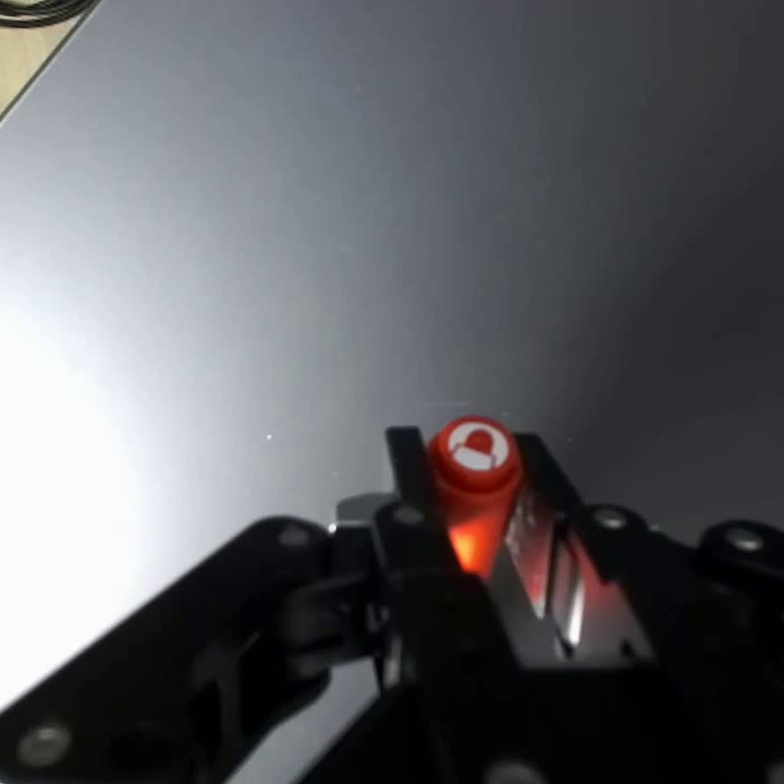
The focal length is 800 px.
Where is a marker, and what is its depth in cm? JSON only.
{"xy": [475, 480], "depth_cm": 15.2}
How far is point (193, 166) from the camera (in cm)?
21.2
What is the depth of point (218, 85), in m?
0.203
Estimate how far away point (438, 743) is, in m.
0.074
